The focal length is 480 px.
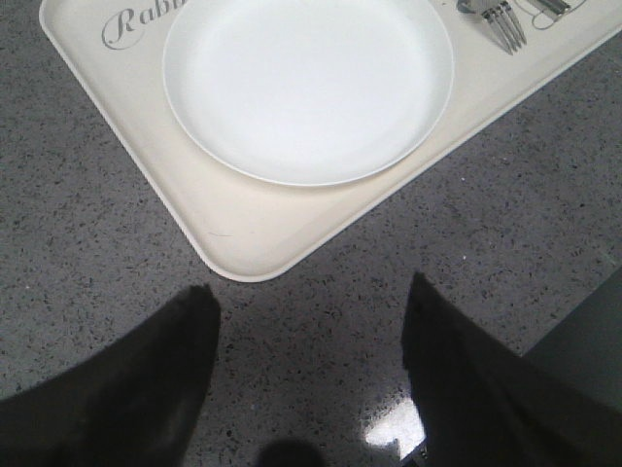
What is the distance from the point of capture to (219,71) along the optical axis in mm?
322

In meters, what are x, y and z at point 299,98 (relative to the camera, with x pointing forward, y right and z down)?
(0.314, -0.008, -0.075)

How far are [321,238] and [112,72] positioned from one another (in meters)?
0.18

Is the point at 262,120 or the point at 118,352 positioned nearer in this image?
the point at 118,352

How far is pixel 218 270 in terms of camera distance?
264 millimetres

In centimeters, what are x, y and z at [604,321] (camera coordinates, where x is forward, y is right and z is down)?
(26.1, 15.9, 6.0)

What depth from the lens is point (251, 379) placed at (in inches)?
9.80

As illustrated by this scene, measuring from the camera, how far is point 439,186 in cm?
29.3

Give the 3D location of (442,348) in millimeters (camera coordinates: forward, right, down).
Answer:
(96, 26, 27)

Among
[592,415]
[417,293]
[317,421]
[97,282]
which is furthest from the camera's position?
[97,282]

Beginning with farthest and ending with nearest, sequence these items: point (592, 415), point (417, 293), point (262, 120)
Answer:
point (262, 120) > point (417, 293) > point (592, 415)

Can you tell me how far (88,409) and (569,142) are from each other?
315 millimetres

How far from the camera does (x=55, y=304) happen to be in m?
0.27

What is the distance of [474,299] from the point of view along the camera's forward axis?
0.872ft

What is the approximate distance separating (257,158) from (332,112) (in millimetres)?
59

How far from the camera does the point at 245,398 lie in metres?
0.25

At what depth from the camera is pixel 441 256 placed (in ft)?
0.90

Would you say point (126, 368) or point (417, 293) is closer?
point (126, 368)

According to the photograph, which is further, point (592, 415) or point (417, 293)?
point (417, 293)

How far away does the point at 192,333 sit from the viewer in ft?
0.34

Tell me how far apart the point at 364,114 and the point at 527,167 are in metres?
0.11

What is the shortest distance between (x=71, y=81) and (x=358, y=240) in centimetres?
22.1

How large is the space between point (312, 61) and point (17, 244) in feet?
0.71
